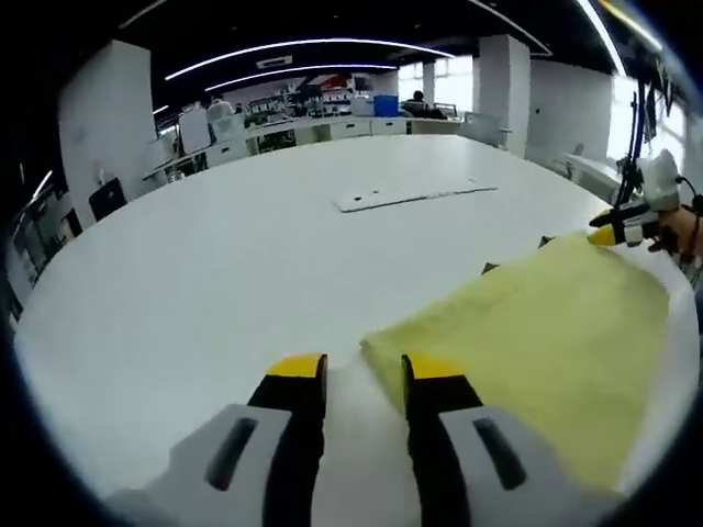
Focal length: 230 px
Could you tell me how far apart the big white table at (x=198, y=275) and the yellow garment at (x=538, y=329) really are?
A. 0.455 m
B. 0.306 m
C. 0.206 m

B

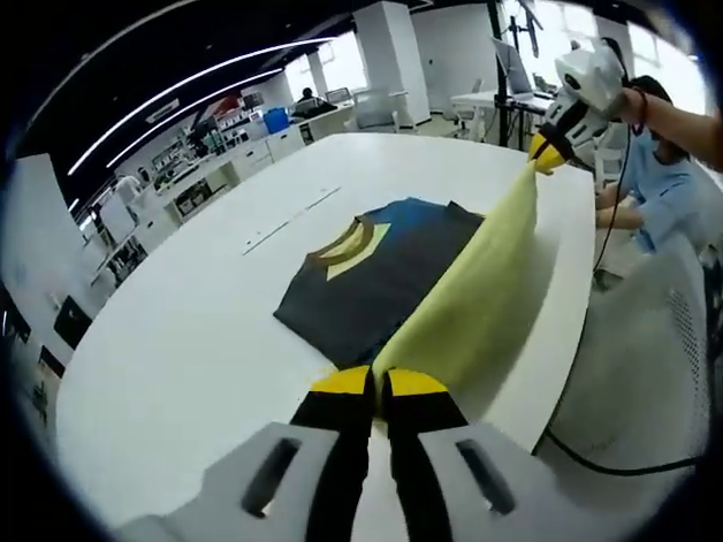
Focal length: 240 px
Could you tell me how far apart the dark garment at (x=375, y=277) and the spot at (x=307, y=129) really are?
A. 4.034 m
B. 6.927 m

A

